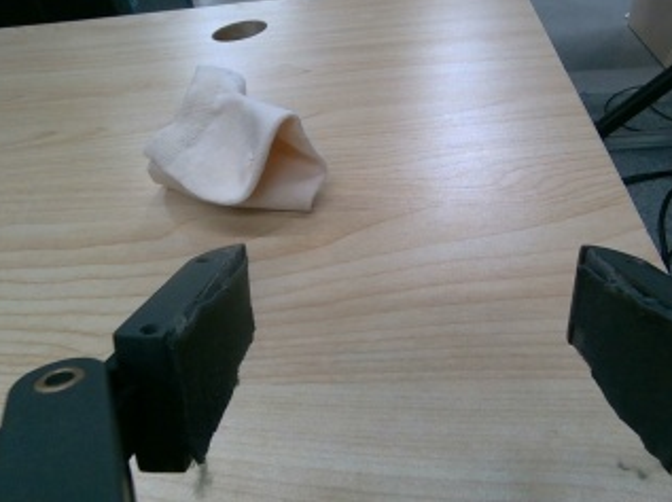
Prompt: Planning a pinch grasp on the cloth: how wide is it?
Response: 5.1 cm

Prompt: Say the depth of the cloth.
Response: 21.0 cm

